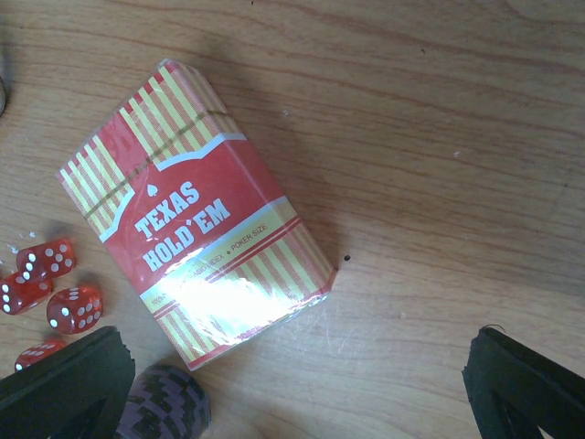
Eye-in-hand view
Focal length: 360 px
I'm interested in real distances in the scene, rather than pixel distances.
range the spot at pixel (105,315) to the spot at pixel (34,407) - 11.4 centimeters
front-most of the spot at pixel (542,218), the spot at pixel (38,84) - The spot at pixel (542,218)
the spot at pixel (34,407) camera distance - 6.1 centimeters
distance from camera to the spot at pixel (222,278) - 12.2 centimeters
estimated 3D distance, the spot at pixel (38,84) to the spot at pixel (395,424) - 20.3 centimeters
